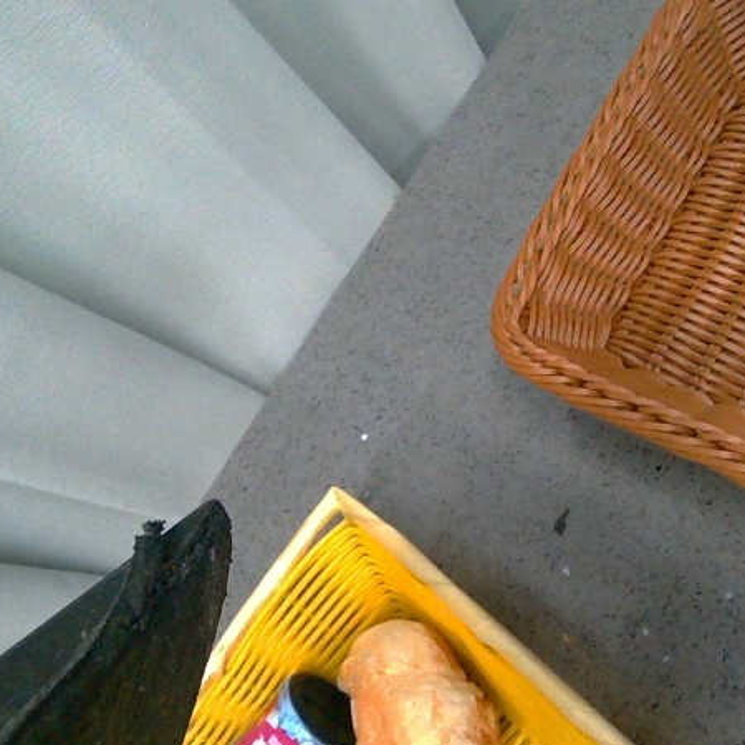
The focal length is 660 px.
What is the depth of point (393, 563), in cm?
28.4
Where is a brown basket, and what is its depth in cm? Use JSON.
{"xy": [699, 290], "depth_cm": 30.8}
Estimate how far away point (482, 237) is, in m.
0.399
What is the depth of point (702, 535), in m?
0.284
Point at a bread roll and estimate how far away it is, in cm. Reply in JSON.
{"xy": [427, 735], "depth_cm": 24.7}
